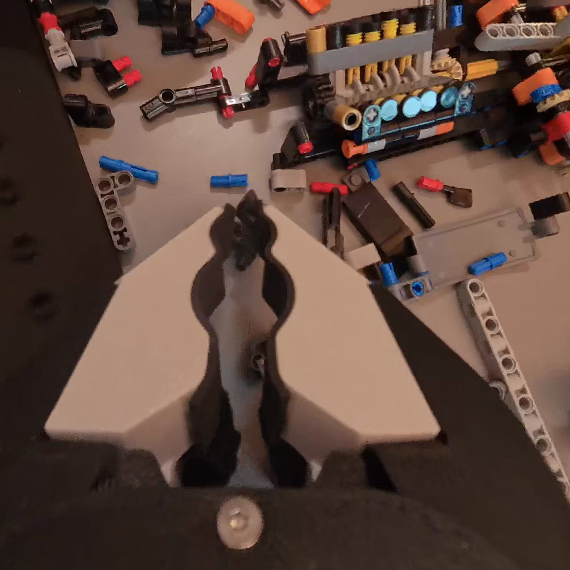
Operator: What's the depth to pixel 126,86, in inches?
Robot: approx. 6.2 inches
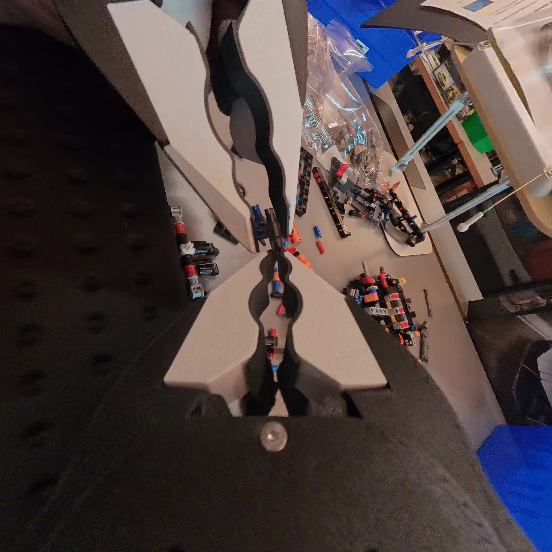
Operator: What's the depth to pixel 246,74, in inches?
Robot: approx. 3.9 inches
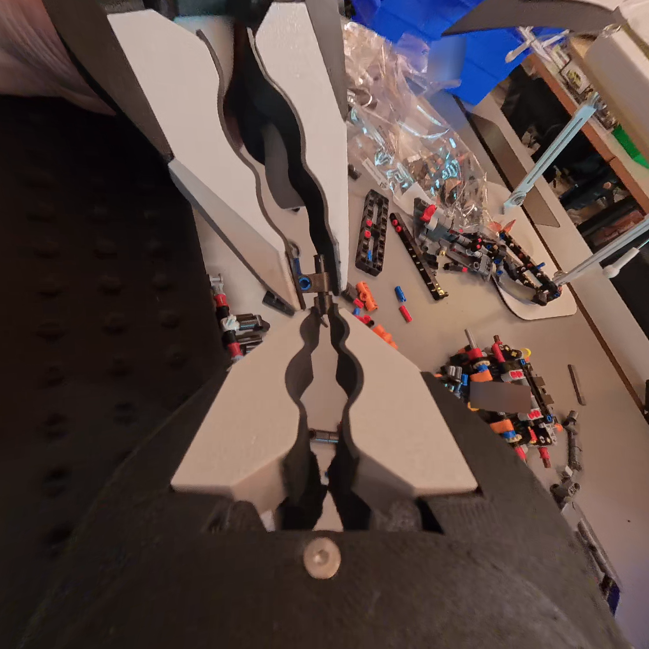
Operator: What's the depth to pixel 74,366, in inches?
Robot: approx. 5.4 inches
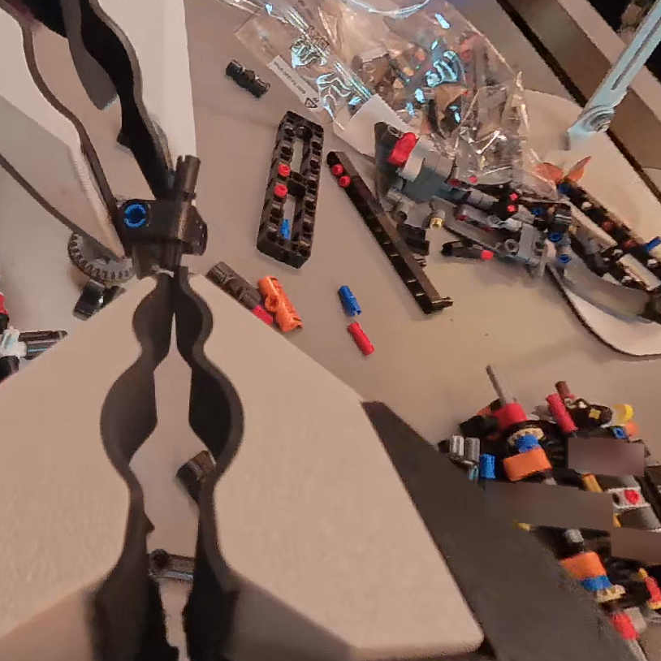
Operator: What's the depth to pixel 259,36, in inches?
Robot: approx. 13.2 inches
